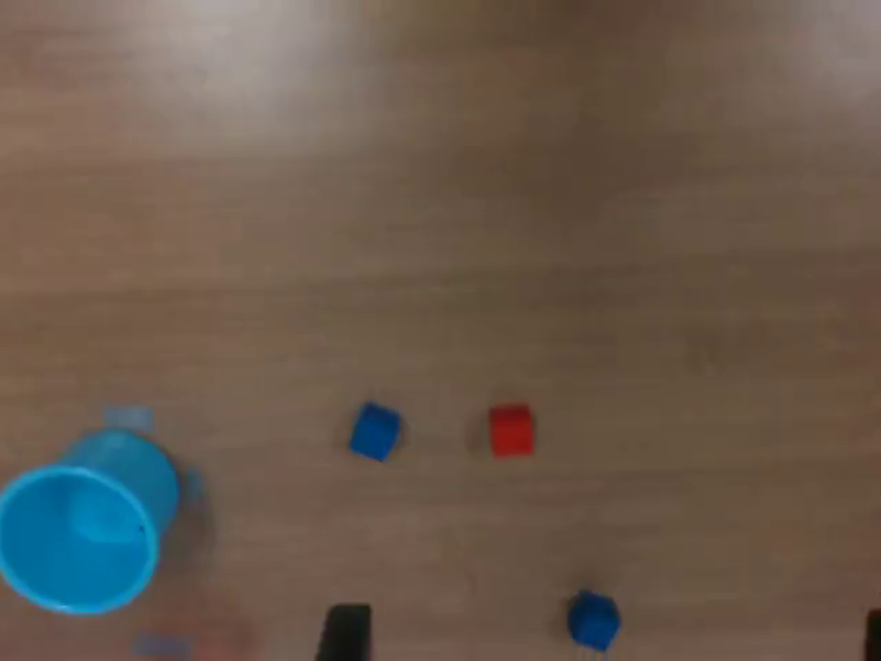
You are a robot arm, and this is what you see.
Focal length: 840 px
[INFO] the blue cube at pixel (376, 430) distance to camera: 52.8 cm.
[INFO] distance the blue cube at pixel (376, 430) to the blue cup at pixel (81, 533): 21.5 cm.
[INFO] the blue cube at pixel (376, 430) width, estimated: 2.7 cm.
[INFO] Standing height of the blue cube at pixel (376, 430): 3.0 cm.
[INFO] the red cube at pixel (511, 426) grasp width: 2.7 cm.
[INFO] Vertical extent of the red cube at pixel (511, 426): 2.7 cm.
